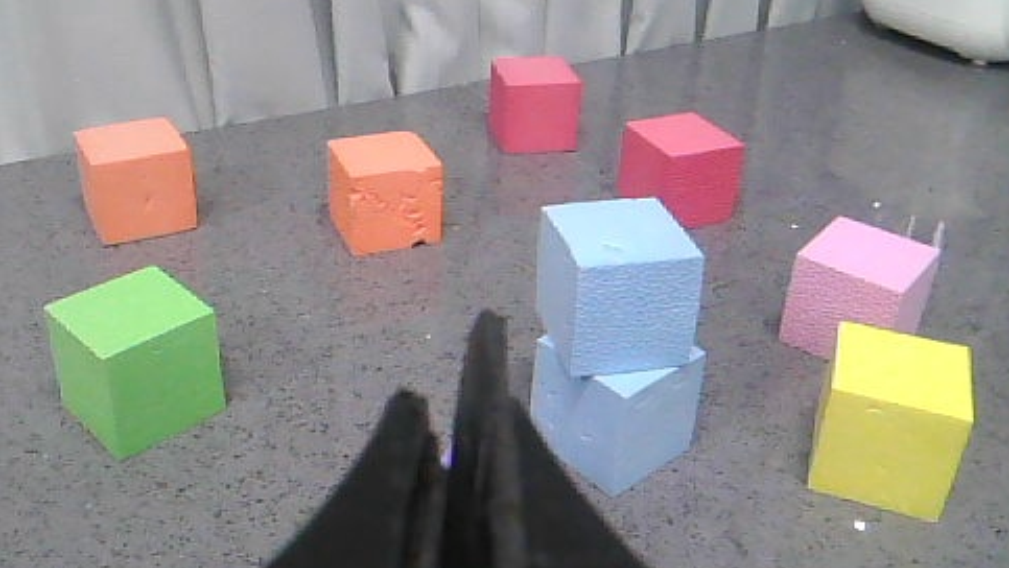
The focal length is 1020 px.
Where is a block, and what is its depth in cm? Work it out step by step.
Pixel: (136, 335)
Endpoints: (109, 280), (168, 436)
Span in the image = √((168 − 109)² + (436 − 280)²) = 167 px
Physical span ≈ 8.5 cm
Depth = focal length × physical span ÷ span in the image = 1020 × 8.5 ÷ 167 = 51.9 cm
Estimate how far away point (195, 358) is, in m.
0.51
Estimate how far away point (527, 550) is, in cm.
8.3
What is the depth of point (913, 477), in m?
0.47
